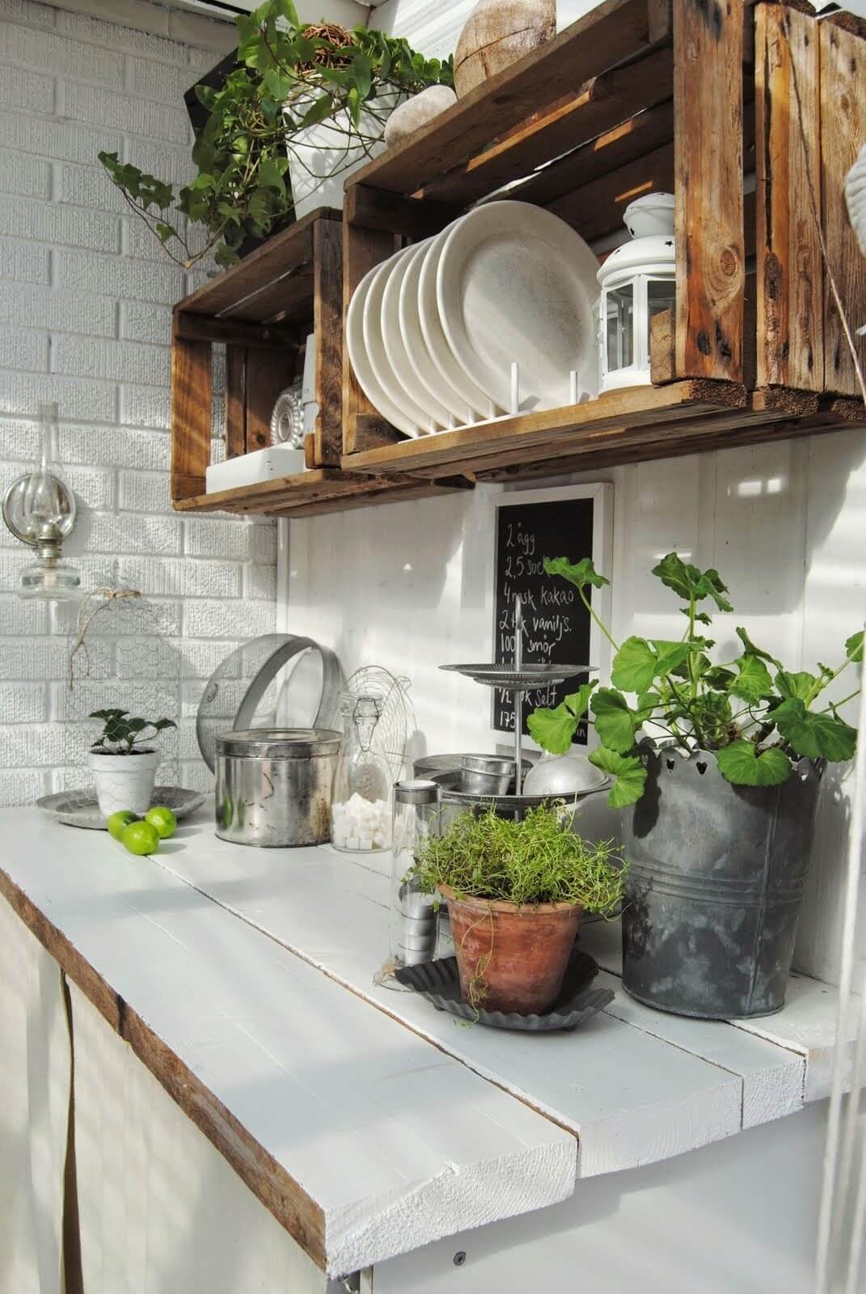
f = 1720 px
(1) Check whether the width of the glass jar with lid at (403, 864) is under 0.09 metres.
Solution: yes
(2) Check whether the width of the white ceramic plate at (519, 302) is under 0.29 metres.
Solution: yes
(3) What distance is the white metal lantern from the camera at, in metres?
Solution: 1.56
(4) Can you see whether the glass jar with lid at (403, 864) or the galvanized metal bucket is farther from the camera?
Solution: glass jar with lid
